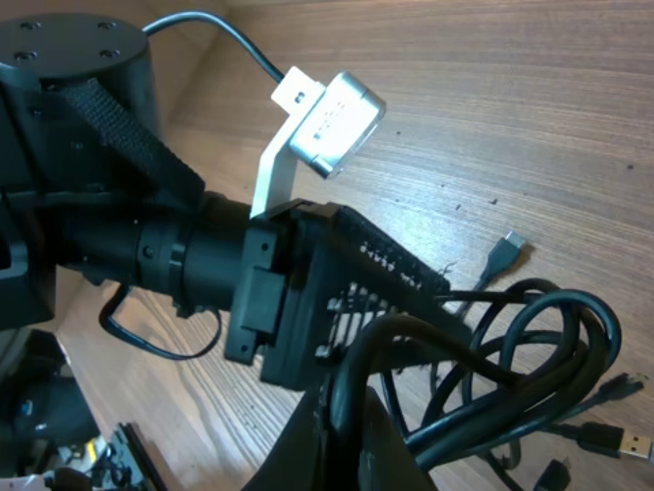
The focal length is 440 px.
depth from camera for the point at column 127, row 408
(in inches) Round it. 27 inches
Say which is more distant from the camera: the point at column 582, row 172 or the point at column 309, row 52. the point at column 309, row 52
How far is it from the point at column 309, row 52 over to the point at column 619, row 142 (inches)? Round it. 19 inches
In this picture, how far from the camera is the point at column 70, row 161 (inches)? Round it. 7 inches
Is the camera closer to the point at column 619, row 142 than to the point at column 349, row 371? no
What is the distance between the camera and the point at column 525, row 439 (inches)? Round it. 13 inches
